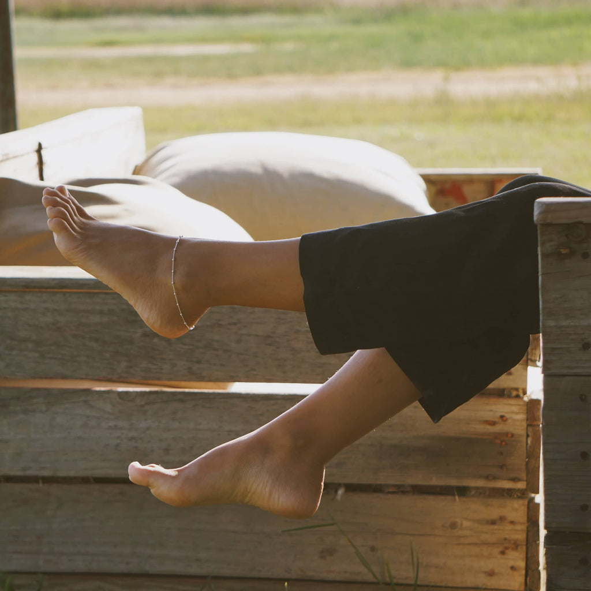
1. How far apart are the white cushion at pixel x=291, y=181 and the beaded anklet chain at pixel x=174, y=290 in real space, point to point? Answer in metres.
0.78 m
2. In terms of depth, which comes first from the camera: the beaded anklet chain at pixel x=174, y=290 or the white cushion at pixel x=291, y=181?
the beaded anklet chain
